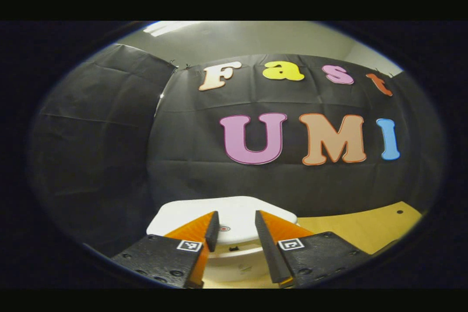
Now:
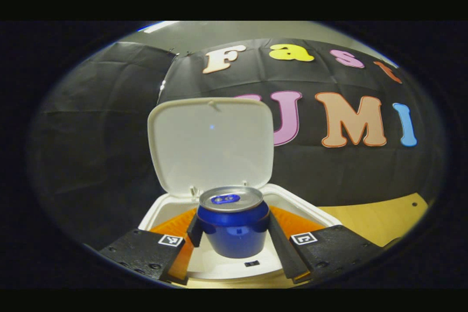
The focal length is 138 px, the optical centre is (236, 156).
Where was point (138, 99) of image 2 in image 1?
[137, 112]
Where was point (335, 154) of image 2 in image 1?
[315, 171]
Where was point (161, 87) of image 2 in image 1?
[159, 101]
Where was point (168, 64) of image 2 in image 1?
[167, 77]
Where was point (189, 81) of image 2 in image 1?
[186, 97]
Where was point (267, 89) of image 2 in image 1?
[256, 110]
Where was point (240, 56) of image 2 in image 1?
[235, 74]
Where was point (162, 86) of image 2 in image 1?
[160, 100]
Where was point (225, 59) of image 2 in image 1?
[221, 77]
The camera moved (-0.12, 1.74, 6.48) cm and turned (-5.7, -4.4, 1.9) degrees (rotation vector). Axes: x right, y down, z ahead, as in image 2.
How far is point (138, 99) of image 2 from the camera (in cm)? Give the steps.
Match in image 1: (137, 112)
Lens distortion: too large to triangulate
Depth by eye ≈ 52.9 cm
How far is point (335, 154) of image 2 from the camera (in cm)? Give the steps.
Match in image 1: (315, 171)
Lens distortion: too large to triangulate
Depth by eye ≈ 44.3 cm
